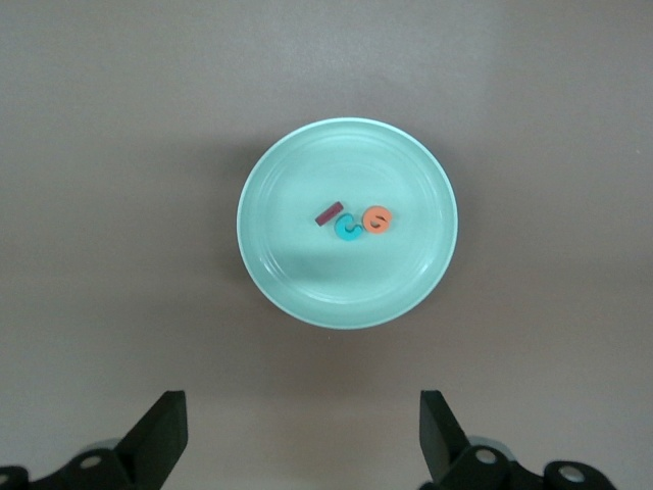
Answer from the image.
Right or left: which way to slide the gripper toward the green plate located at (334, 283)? Right
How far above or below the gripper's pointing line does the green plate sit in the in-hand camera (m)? Up by 0.009 m
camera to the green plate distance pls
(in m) 0.389 m
